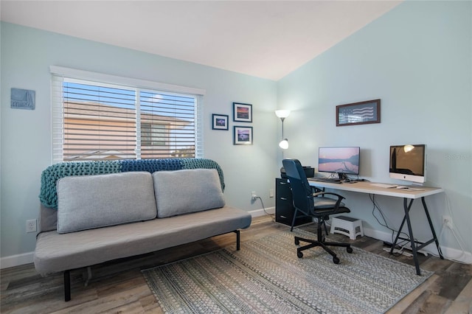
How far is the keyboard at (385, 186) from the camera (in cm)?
259.6
